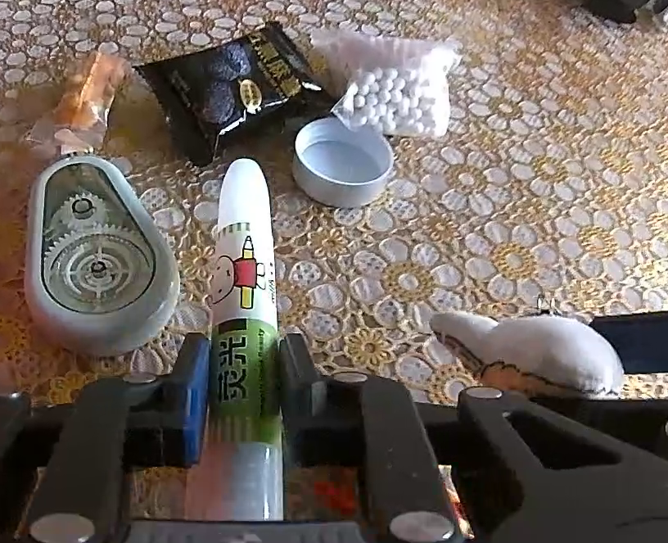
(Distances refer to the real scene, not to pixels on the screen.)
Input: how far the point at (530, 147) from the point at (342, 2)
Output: 0.149 meters or so.
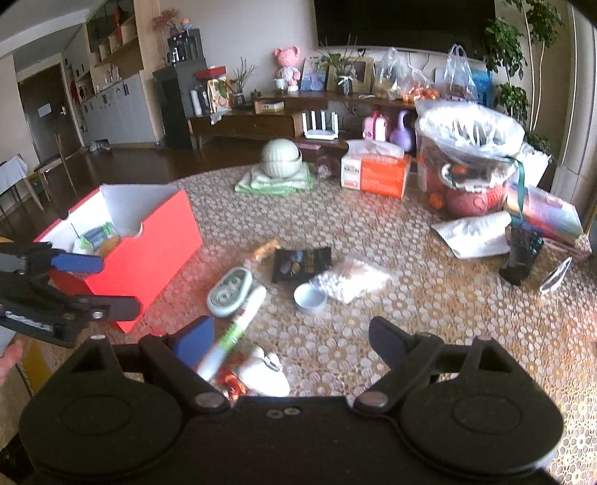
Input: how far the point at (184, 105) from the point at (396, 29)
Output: 1.937 meters or so.
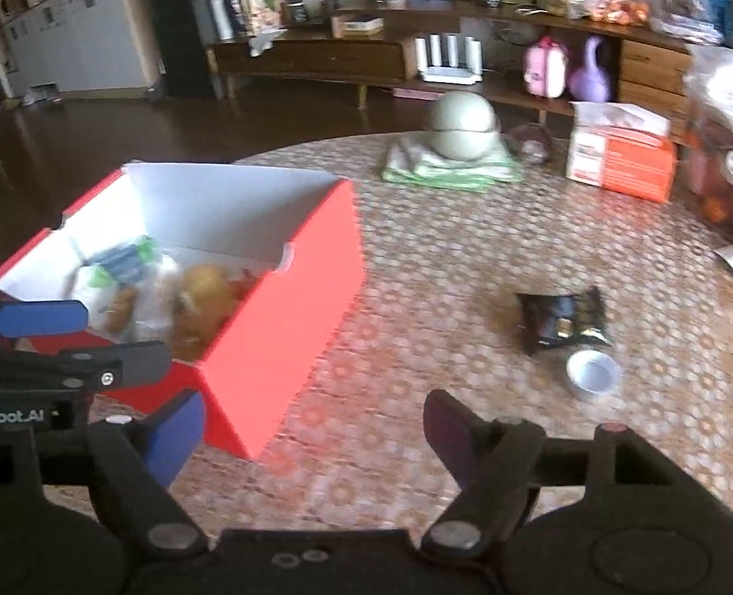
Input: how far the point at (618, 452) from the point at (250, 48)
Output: 2.451 meters or so.
